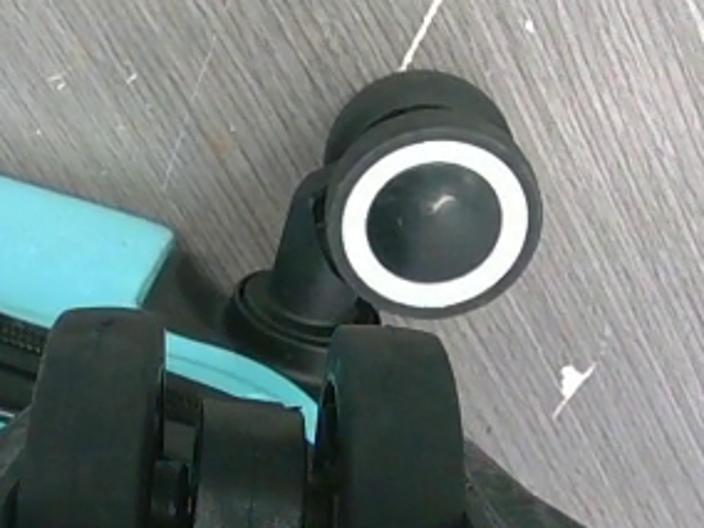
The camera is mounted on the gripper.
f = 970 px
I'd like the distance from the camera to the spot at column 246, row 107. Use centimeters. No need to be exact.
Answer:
29
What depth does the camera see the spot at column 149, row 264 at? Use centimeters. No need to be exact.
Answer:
26
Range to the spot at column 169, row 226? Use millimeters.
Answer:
304
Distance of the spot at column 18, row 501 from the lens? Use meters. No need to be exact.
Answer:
0.10
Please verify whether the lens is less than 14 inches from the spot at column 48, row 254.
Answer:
Yep
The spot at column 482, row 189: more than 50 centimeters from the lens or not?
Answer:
Nope
